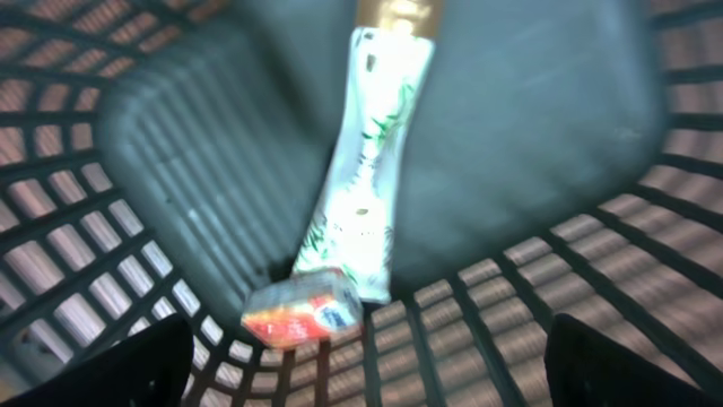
The segment joining the surface at (659, 292) and the surface at (485, 300) has a length of 9.0 centimetres.
Between the surface at (342, 331) and the surface at (244, 79), the distance is 19.3 centimetres.
The distance from the camera to the surface at (552, 48) exceeds that to the surface at (659, 292) by 6.5 centimetres.
